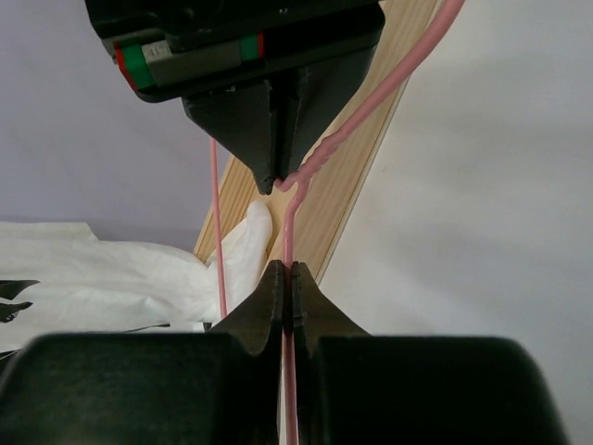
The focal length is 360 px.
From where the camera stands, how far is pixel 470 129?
0.808ft

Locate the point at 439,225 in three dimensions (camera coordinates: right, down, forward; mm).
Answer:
(97, 0, 246)

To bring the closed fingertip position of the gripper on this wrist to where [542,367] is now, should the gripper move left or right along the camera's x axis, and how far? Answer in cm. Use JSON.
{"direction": "right", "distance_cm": 2.4}

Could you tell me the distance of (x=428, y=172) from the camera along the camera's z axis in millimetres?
267

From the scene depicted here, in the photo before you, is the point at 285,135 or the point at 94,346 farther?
the point at 285,135

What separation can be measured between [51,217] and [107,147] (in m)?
0.13

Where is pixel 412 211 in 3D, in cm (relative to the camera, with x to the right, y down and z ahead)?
(8.6, -1.0, 27.0)

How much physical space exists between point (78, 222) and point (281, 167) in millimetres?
512

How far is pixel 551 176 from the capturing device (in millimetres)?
194

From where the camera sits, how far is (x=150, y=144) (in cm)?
54.9

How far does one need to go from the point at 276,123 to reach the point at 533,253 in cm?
16.1

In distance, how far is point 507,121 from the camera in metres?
0.23

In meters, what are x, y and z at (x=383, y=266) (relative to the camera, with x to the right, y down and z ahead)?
(0.066, 0.031, 0.279)

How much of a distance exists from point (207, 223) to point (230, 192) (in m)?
0.06

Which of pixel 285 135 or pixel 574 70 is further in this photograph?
pixel 574 70

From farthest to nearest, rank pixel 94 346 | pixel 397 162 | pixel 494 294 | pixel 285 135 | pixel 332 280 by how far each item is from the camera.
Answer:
pixel 332 280
pixel 397 162
pixel 494 294
pixel 285 135
pixel 94 346

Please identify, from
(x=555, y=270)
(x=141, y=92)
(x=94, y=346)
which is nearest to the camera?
(x=94, y=346)

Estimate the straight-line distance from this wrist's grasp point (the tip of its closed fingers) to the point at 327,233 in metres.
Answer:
0.18

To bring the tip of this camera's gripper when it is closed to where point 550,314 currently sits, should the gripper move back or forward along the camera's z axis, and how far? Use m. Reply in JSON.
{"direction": "forward", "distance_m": 0.027}

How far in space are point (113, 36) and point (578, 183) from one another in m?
0.21

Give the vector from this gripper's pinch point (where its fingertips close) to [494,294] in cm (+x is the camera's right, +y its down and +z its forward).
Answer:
(11.2, 1.9, 5.3)

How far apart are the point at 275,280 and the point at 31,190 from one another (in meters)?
0.53

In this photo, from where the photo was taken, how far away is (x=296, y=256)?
0.32m

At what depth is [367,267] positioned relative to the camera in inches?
11.56

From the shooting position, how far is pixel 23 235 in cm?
45.5

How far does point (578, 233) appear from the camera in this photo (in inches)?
6.93

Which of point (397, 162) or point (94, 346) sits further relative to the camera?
point (397, 162)
